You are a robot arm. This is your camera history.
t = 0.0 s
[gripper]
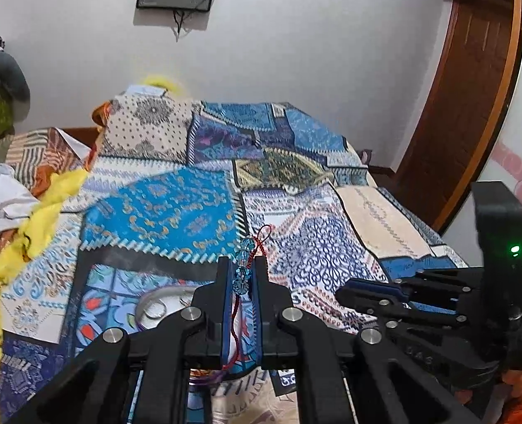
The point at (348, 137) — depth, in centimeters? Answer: ~189.2 cm.
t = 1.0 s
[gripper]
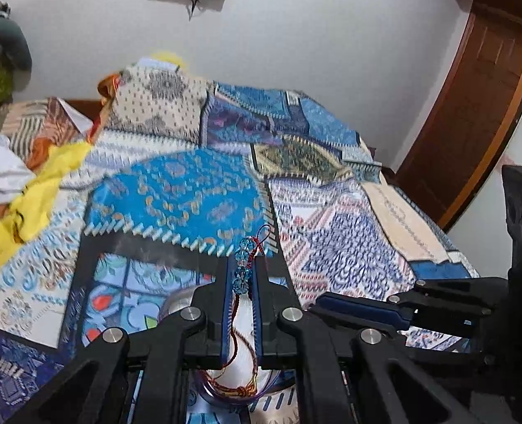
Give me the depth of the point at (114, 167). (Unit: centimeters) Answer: ~40.8 cm.
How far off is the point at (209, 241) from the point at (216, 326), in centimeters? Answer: ~19.9 cm.
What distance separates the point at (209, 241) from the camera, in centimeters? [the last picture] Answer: ~27.0 cm.
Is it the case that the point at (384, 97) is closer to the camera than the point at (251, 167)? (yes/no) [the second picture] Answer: No.
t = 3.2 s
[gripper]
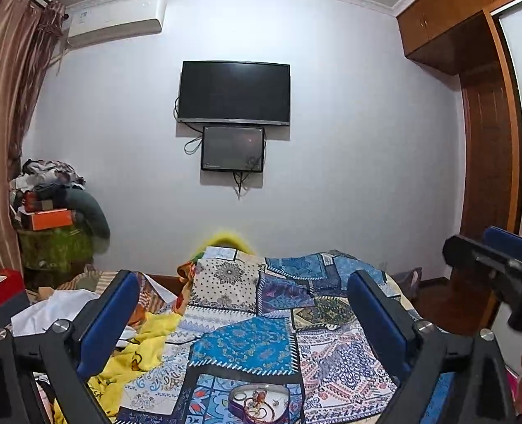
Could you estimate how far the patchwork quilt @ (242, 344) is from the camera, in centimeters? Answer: ~50.9 cm.
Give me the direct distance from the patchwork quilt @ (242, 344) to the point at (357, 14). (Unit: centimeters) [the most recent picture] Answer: ~239.1 cm.
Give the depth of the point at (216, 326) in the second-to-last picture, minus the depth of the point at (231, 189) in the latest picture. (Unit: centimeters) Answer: -160.9 cm.
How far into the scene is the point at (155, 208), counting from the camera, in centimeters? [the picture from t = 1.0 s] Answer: ~25.8 cm.
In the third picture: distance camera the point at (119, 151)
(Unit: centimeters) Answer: ~156.4 cm.
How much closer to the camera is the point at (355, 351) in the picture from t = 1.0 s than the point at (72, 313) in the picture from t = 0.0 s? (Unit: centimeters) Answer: 12.7 cm.
